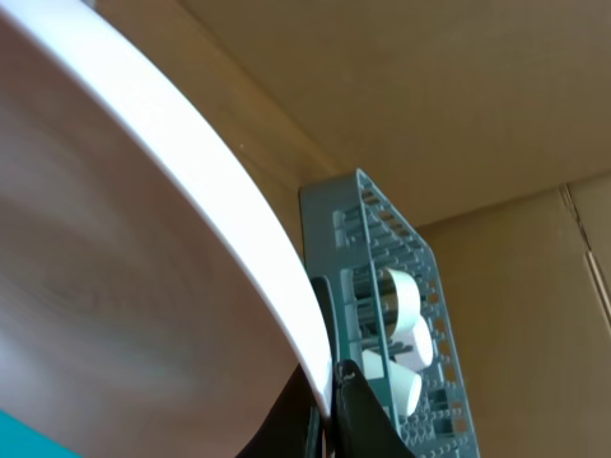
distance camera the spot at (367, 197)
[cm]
The camera is 71.7 cm from the spot at (367, 197).
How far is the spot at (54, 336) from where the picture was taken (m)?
That's 0.133 m.
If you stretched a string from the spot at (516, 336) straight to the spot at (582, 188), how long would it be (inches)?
Best guess: 16.6 in.
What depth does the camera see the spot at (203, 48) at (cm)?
Close to 54.0 cm.
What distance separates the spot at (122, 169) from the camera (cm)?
Close to 9.1 cm.
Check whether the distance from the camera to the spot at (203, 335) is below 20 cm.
Yep.
